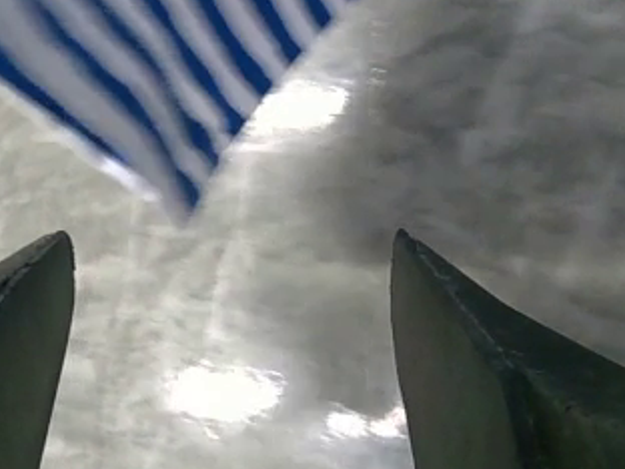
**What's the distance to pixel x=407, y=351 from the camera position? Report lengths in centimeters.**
roughly 13.6 cm

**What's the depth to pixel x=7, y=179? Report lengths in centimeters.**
roughly 22.9 cm

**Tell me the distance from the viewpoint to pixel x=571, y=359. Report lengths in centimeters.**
roughly 9.2 cm

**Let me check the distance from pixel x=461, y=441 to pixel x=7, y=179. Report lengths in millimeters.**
roughly 174 mm

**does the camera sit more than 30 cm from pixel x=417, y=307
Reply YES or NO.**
NO

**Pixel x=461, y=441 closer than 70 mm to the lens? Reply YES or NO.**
NO

